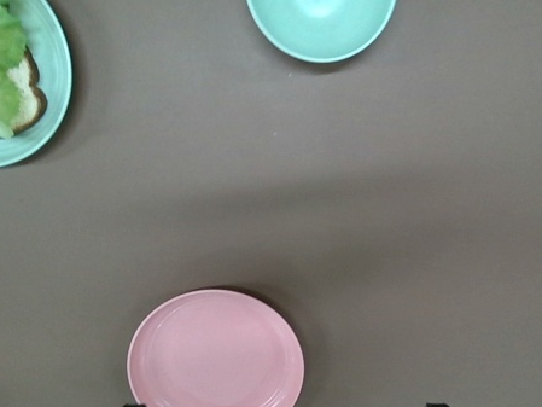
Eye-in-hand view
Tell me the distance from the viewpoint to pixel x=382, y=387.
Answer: Approx. 54.7 cm
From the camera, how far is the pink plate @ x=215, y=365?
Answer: Approx. 54.6 cm
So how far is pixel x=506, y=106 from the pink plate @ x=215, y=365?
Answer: Approx. 43.5 cm
